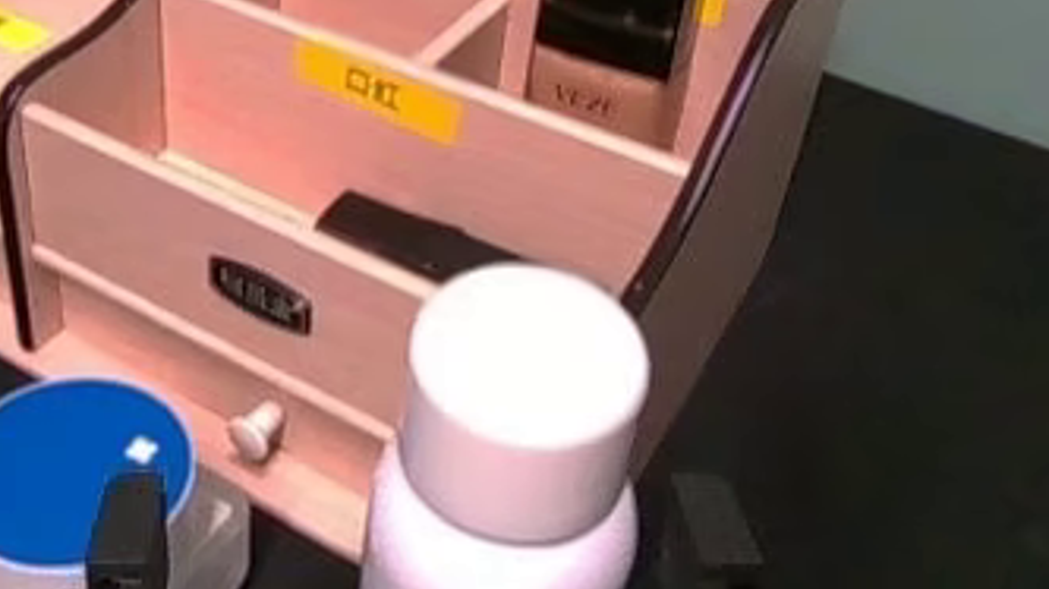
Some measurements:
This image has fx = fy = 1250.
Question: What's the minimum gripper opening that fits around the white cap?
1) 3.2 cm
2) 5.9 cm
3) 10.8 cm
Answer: 1

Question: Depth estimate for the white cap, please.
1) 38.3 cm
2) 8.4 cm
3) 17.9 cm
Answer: 3

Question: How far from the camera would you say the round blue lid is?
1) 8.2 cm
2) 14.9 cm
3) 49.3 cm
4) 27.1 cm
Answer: 4

